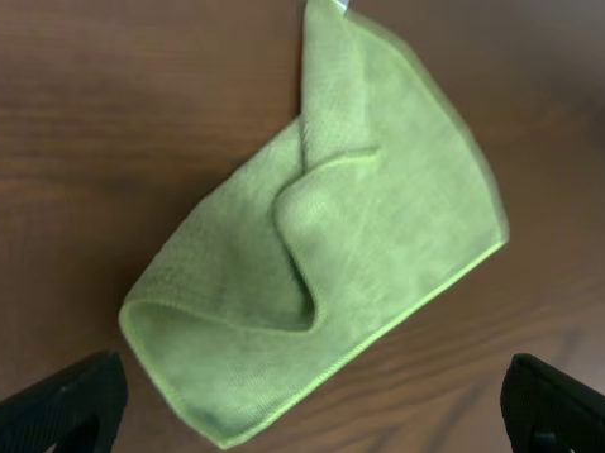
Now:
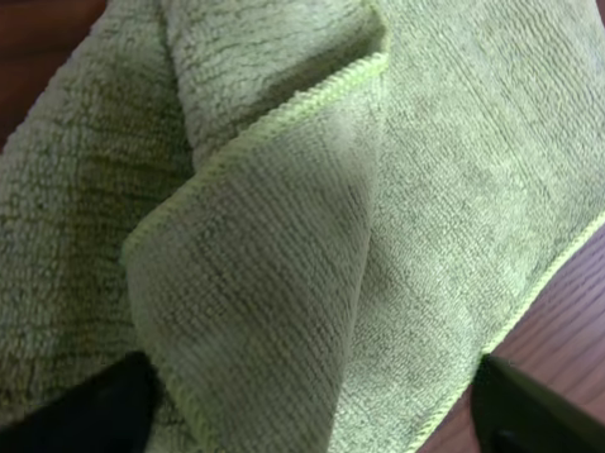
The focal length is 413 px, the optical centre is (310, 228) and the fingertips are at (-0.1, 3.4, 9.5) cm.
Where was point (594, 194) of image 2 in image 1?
[485, 240]
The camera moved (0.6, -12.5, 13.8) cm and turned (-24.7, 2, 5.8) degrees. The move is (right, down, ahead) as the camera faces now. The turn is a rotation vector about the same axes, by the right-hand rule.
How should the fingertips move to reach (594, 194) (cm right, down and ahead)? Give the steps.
In image 1: (485, 240)
Lens distortion: small
Corrected for the turn = (485, 240) rotated by (24.7, -2, -5.8) degrees = (475, 34)
Disparity in y = 34 - 194 = -160 px
Pixels from centre = 34 - 228 = -194 px
Depth = (focal length * move down - pixels from centre * move ahead) / disparity = (413 * (-12.5) - (-194) * 13.8) / (-160) = (-5162.5 - (-2677.2)) / (-160) = -2485.3 / (-160) = 15.5 cm
Right of the camera = (x - centre x) * depth / focal length = (594 - 310) * 15.5 / 413 = 10.7 cm
Down from the camera = (y - centre y) * depth / focal length = (194 - 228) * 15.5 / 413 = -1.3 cm
From the fingertips = (right, down, depth) - fingertips = (10.7, -1.3, 15.5) - (-0.1, 3.4, 9.5) = (10.8, -4.7, 6.0) cm
Would the fingertips close on that exact spot? no
